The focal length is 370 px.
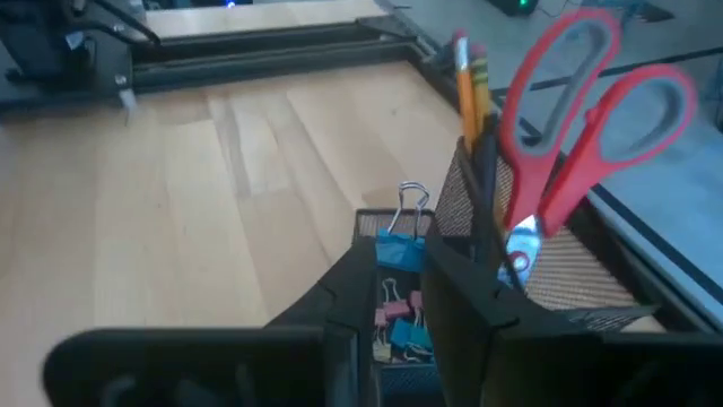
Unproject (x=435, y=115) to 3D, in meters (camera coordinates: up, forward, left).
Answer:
(0.094, 0.391, -0.081)

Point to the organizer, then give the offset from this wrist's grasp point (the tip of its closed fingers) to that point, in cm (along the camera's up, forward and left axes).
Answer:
(589,282), offset (-4.1, 16.5, -16.3)

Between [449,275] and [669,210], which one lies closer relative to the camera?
[449,275]

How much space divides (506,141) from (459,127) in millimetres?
217

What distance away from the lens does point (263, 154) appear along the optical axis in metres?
0.325

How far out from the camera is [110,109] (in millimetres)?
346

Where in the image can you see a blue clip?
(398, 240)

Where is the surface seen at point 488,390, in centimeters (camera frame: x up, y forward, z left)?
(-3.1, 6.0, -2.1)

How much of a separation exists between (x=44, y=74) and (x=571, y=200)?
425 mm

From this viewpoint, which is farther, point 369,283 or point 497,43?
point 497,43

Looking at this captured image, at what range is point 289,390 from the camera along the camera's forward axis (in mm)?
36

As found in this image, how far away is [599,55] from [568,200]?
0.068 metres

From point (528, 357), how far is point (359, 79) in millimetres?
415

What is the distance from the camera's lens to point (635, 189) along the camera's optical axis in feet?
5.574

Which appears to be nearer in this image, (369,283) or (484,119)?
(369,283)

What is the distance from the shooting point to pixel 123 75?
0.339 metres

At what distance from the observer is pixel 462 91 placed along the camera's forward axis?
18.1 centimetres

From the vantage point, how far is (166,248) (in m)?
0.251

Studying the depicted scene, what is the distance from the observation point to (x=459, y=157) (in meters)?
0.202
